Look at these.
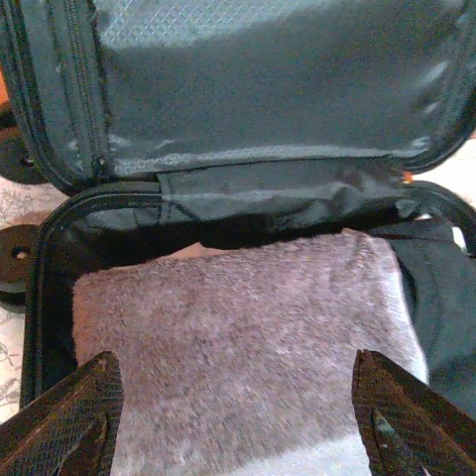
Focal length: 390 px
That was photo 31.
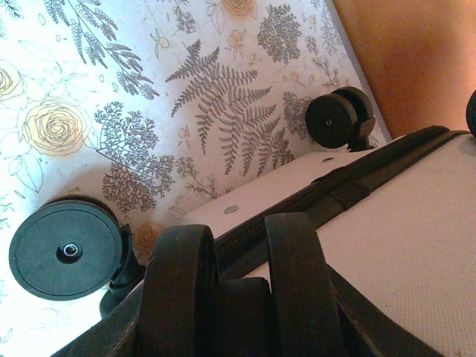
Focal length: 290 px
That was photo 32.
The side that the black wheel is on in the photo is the right.
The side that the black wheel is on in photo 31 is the left.
